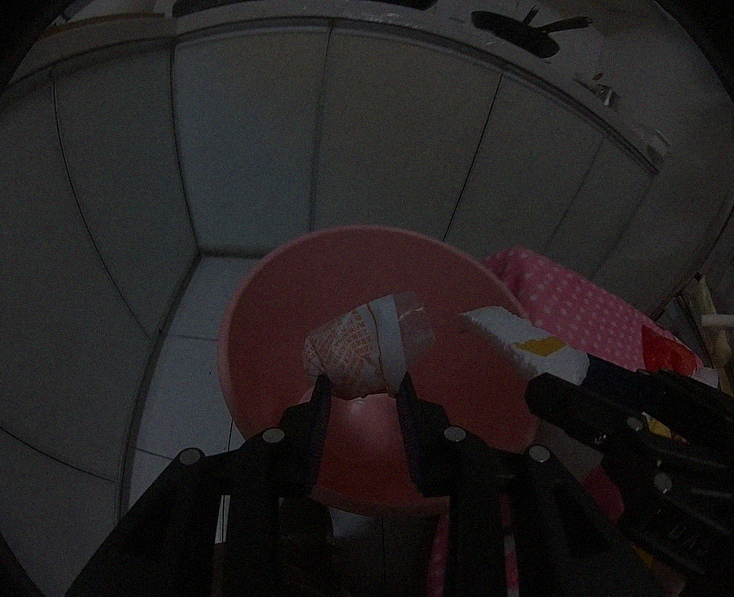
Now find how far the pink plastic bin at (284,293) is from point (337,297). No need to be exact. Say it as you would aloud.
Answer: six centimetres
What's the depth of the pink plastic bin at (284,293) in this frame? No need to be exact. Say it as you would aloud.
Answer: twenty-three centimetres
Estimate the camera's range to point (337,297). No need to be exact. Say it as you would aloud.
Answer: twenty-eight centimetres
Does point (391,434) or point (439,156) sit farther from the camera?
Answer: point (439,156)
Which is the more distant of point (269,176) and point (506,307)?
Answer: point (269,176)
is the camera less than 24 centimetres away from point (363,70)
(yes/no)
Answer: no
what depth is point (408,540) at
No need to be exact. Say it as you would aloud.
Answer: forty-six centimetres
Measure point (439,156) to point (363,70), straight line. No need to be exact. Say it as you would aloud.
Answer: twenty-eight centimetres
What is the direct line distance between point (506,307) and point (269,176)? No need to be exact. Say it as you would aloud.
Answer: sixty-five centimetres
